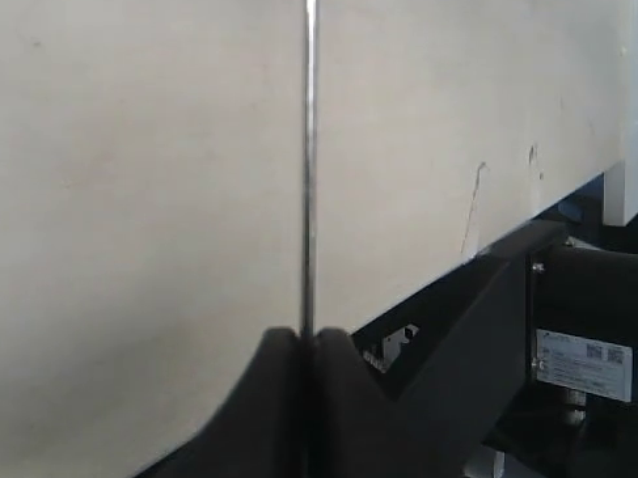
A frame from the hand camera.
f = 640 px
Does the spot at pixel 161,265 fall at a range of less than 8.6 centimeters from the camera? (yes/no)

no

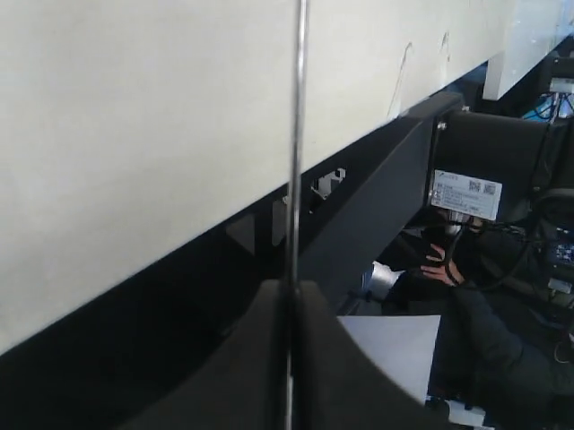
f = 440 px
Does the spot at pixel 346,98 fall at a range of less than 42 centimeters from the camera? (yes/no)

yes

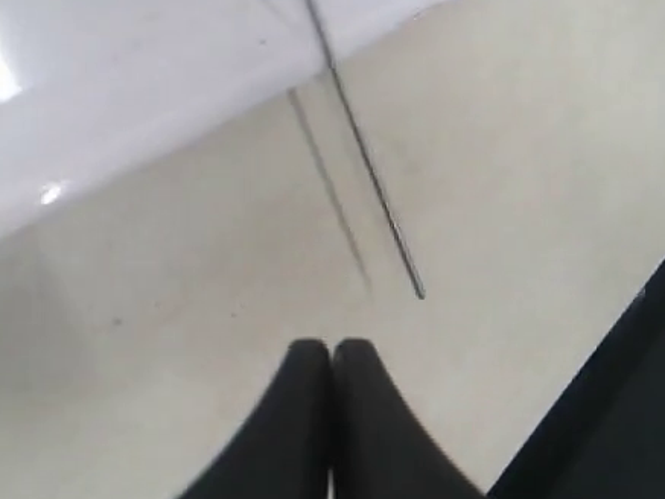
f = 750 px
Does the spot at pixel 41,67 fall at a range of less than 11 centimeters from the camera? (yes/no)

no

